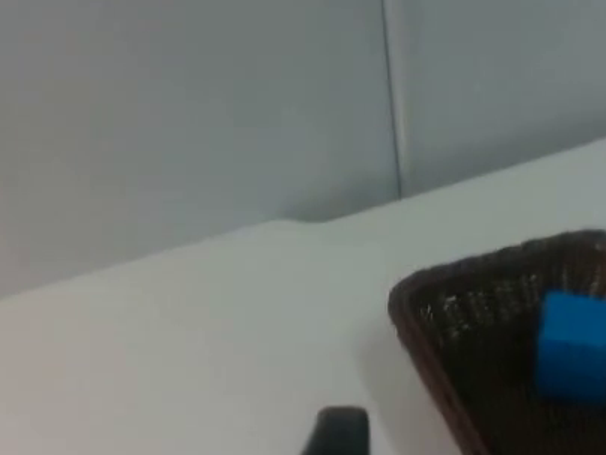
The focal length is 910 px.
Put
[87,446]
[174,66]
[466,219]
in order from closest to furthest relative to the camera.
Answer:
[87,446], [174,66], [466,219]

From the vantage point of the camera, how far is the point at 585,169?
2.874ft

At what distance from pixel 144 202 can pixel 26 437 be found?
225 millimetres

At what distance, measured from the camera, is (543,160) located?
897mm

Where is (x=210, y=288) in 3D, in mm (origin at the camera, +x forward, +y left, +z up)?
(796, 79, -52)

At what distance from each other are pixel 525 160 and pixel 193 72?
37.4 centimetres

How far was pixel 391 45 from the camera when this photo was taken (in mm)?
800

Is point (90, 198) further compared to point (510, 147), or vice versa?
point (510, 147)

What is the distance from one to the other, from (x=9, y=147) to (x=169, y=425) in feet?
0.84

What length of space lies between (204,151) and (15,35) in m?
0.18

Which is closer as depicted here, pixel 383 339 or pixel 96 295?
pixel 383 339

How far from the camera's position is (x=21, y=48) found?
2.290 ft

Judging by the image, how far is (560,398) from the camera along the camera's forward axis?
2.051 feet

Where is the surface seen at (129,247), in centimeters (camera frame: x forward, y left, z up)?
(83.5, 15.5, -1.8)

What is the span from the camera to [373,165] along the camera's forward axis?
87.3 centimetres

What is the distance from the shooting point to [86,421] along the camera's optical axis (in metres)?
0.69

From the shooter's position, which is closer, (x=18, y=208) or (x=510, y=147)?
(x=18, y=208)

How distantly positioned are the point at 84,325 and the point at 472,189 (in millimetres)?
374

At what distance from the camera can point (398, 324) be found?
625 mm

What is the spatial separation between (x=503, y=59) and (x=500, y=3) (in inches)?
2.30

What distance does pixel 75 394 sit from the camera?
710 mm

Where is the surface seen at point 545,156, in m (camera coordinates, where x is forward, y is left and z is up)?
(0.945, -0.253, 0.074)

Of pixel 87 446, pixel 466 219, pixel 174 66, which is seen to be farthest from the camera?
pixel 466 219
